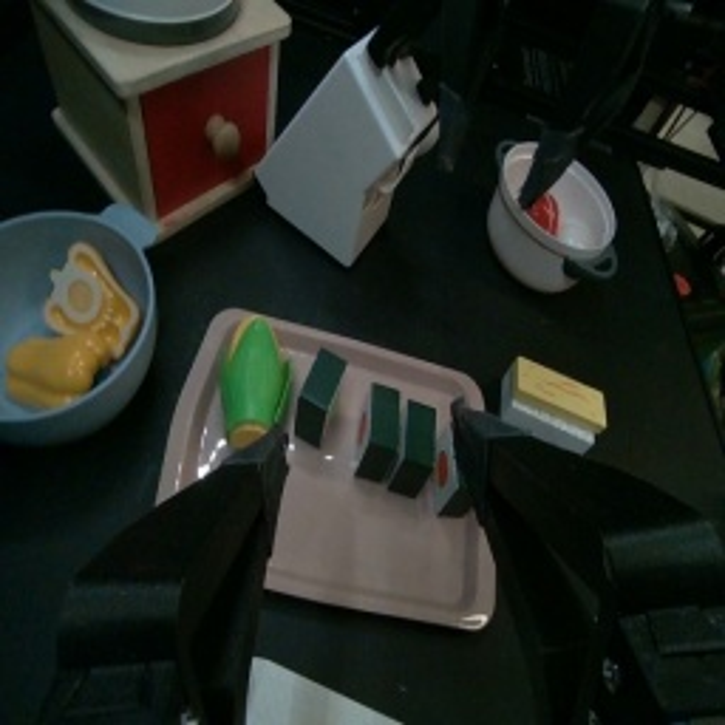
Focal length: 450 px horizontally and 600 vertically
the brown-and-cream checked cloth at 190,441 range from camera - Can't see any brown-and-cream checked cloth
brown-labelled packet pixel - Not in the image
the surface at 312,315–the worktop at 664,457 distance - 30.8 centimetres
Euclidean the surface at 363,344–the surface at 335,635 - 15.7 centimetres
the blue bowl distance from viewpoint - 28.9 centimetres
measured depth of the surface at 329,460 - 30.3 centimetres
